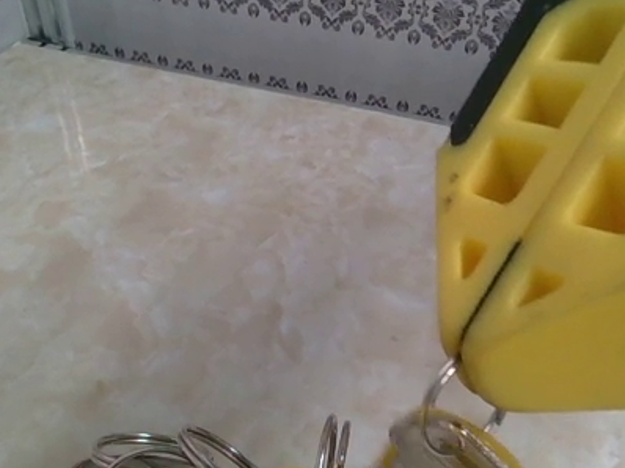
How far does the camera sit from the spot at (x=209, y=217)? Roughly 47.3 cm
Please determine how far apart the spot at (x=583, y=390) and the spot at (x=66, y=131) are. Roughly 55.7 cm
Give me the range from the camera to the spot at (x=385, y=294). Roughly 41.6 cm
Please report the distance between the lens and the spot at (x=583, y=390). Roughly 8.3 cm
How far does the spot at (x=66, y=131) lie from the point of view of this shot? Roughly 56.3 cm
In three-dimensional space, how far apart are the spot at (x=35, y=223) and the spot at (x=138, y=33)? Roughly 38.1 cm
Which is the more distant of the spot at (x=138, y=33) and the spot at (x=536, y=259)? The spot at (x=138, y=33)
